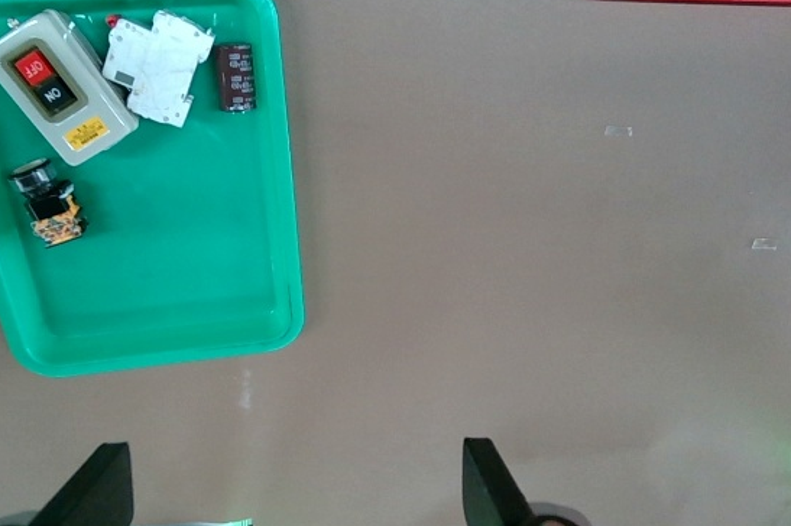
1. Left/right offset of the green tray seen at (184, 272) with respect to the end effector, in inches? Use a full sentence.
The horizontal offset in the image from the tool tip to the green tray seen at (184, 272) is 5.1 in to the left.
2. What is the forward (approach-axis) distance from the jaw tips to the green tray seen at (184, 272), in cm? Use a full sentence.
The gripper's remaining advance to be level with the green tray seen at (184, 272) is 35.6 cm.
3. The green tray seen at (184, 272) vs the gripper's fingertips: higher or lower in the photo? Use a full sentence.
In the photo, the green tray seen at (184, 272) appears higher than the gripper's fingertips.
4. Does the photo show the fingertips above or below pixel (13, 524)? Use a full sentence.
In the photo, the fingertips are above pixel (13, 524).
